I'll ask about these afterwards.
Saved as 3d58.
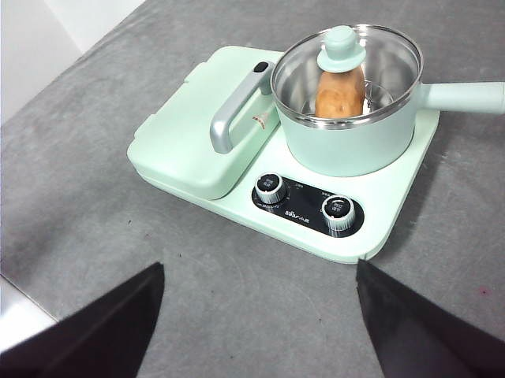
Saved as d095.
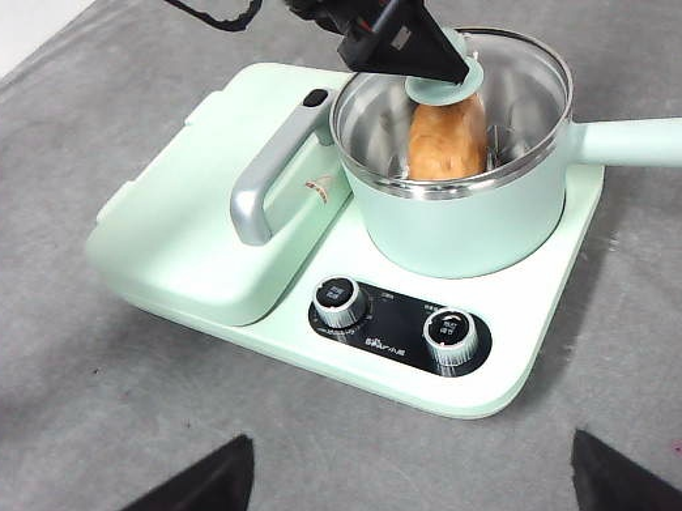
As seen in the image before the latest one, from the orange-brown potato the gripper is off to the left.
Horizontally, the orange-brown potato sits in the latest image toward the right.
